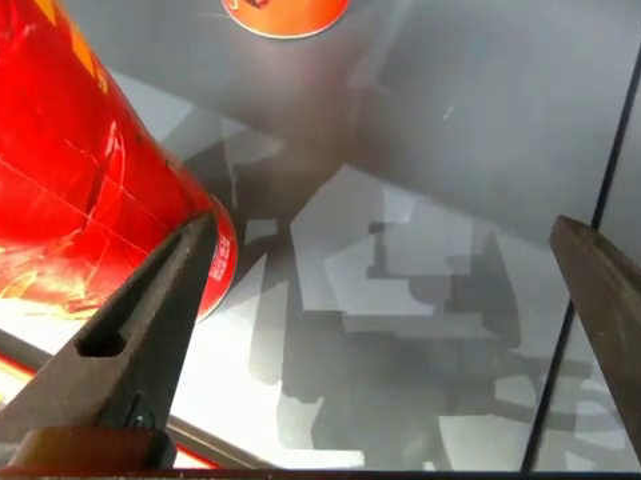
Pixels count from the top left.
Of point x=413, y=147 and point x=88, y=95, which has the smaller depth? point x=88, y=95
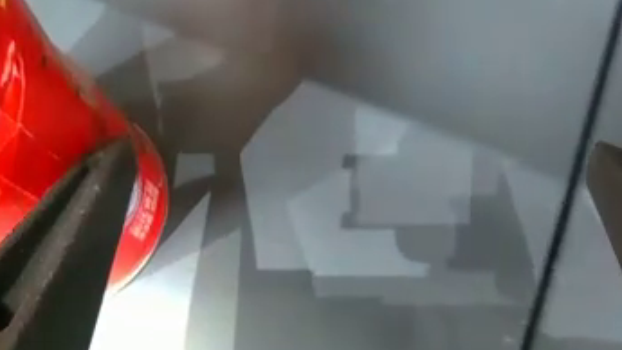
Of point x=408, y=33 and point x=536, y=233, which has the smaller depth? point x=536, y=233
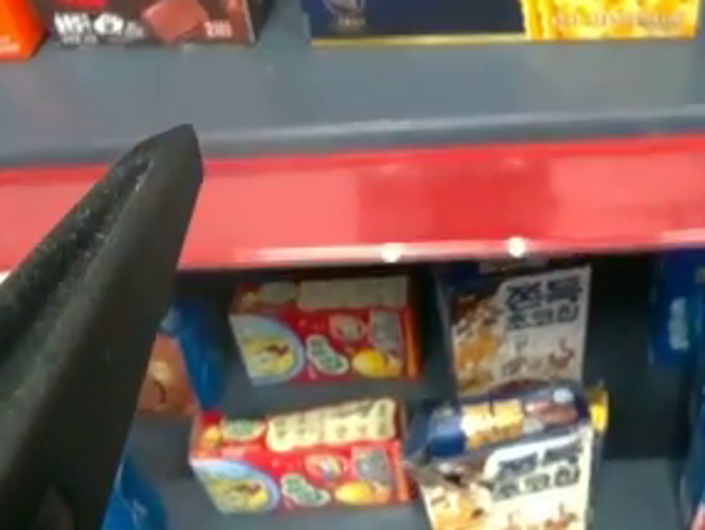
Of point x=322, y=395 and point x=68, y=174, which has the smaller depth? point x=68, y=174
